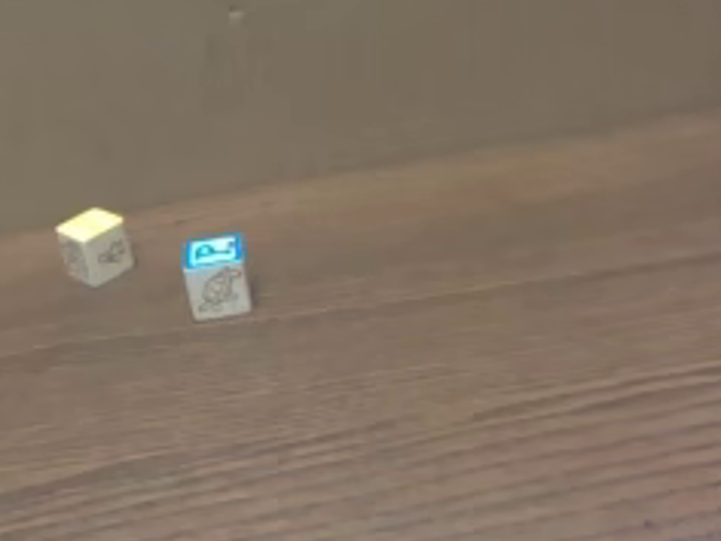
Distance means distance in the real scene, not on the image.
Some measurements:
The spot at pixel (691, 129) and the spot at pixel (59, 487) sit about 16.9 inches from each other.
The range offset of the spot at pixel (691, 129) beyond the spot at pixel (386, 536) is 10.7 inches.
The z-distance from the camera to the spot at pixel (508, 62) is 24.5 inches.
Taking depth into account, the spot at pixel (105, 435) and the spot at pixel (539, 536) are 7.1 inches apart.
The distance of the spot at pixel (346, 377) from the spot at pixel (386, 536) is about 3.8 inches.
